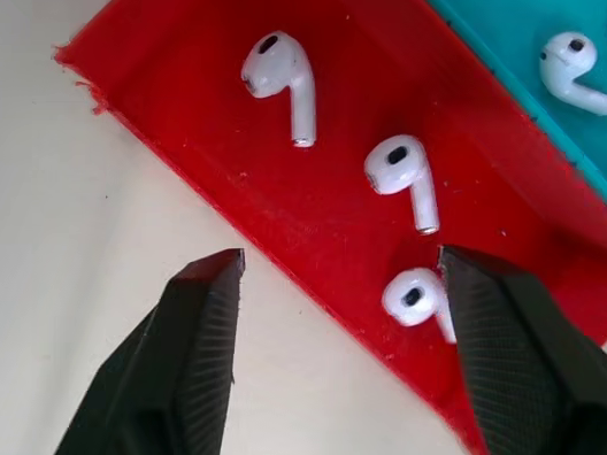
1. Could you figure out which of point [160, 149] and point [552, 230] is farther away?
point [552, 230]
2. Given point [571, 145] and point [66, 365], return the one closer to the camera.
point [571, 145]
3. Of the two, point [330, 283] and point [506, 94], which one is farther back?
point [330, 283]
4. What depth does the camera see the earbuds located at [398, 177] at in metres? Digits only.
0.169
5. How far is point [417, 285] from me, looking through this camera in metres? Digits only.
0.178
